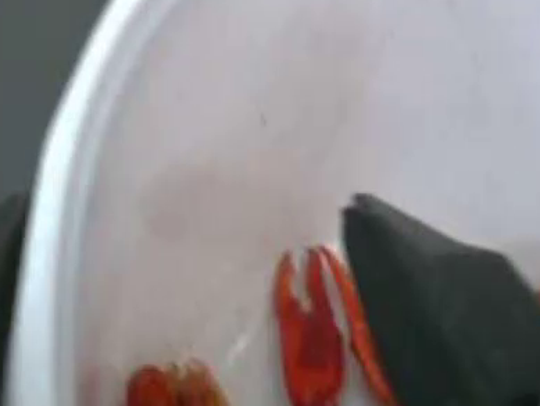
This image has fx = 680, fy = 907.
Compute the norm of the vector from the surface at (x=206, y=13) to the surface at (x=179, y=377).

I'd say 6.2 centimetres.

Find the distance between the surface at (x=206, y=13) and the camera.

About 13.8 centimetres.

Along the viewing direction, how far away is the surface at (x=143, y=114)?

About 12.9 centimetres.

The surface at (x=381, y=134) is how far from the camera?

19.8 centimetres from the camera.

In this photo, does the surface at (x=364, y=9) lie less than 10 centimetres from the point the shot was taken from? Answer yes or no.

No.

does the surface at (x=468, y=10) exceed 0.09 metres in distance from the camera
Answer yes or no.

Yes.

